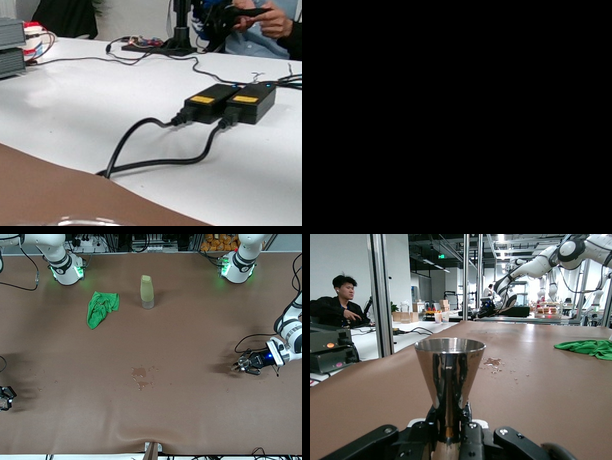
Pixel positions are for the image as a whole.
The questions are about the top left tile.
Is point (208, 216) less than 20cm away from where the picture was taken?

no

